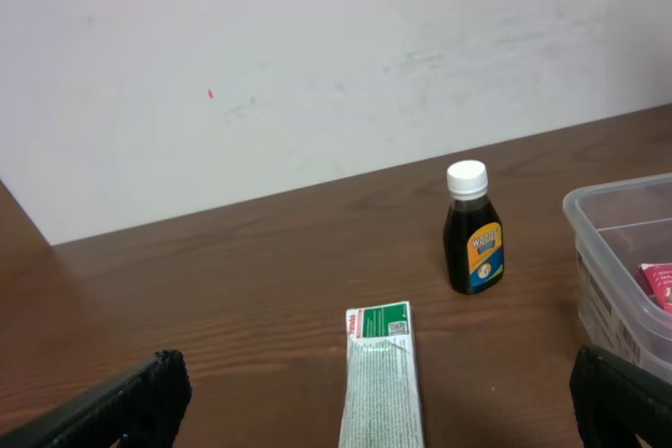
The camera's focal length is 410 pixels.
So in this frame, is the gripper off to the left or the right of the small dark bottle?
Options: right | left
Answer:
left
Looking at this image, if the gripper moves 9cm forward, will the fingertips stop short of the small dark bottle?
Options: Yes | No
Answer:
Yes
